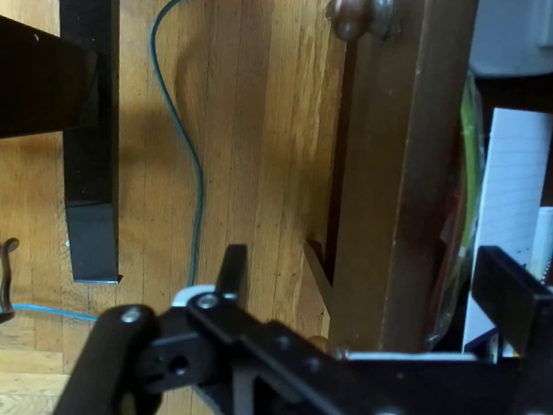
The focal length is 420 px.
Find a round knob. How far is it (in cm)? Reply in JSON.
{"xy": [354, 21], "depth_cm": 19.4}
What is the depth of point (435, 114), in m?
0.166
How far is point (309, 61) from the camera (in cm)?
76.5
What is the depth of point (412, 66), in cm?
16.6
